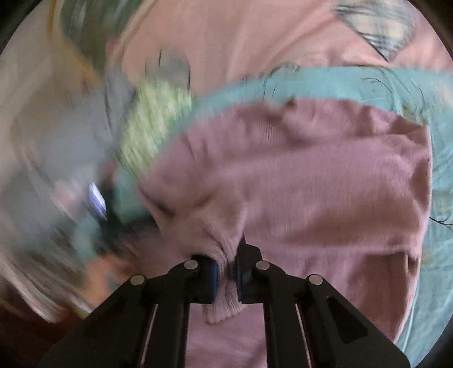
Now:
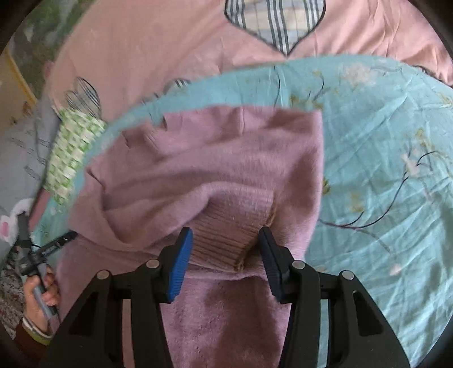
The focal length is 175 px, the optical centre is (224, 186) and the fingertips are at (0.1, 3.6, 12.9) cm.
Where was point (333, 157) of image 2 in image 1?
[435, 167]
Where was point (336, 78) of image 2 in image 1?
[431, 96]
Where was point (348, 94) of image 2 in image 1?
[442, 114]
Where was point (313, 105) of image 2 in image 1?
[420, 118]
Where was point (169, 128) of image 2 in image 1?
[301, 112]
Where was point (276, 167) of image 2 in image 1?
[405, 168]
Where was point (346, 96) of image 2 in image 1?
[440, 115]
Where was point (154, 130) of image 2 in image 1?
[283, 110]
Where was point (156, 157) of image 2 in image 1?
[295, 139]
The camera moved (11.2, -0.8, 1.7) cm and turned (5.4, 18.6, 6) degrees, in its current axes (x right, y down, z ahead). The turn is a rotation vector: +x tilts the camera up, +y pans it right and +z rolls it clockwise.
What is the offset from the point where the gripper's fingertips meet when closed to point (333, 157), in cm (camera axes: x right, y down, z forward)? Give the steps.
In image 1: (435, 167)
Lens distortion: too large to triangulate
Estimated depth ≈ 15.4 cm
Right of the camera ≈ 11.4 cm
Down from the camera ≈ -3.1 cm
Offset = (right, down, depth) - fingertips = (11.4, -3.1, 15.4) - (0.1, 3.6, 12.9) = (11.3, -6.7, 2.5) cm
Between the fingers? no
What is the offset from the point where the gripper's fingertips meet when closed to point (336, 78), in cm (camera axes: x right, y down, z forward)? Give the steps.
In image 1: (431, 96)
Lens distortion: too large to triangulate
Estimated depth ≈ 18.3 cm
Right of the camera ≈ 16.9 cm
Down from the camera ≈ -16.4 cm
Offset = (right, down, depth) - fingertips = (16.9, -16.4, 18.3) - (0.1, 3.6, 12.9) = (16.8, -20.0, 5.4) cm
Between the fingers? no
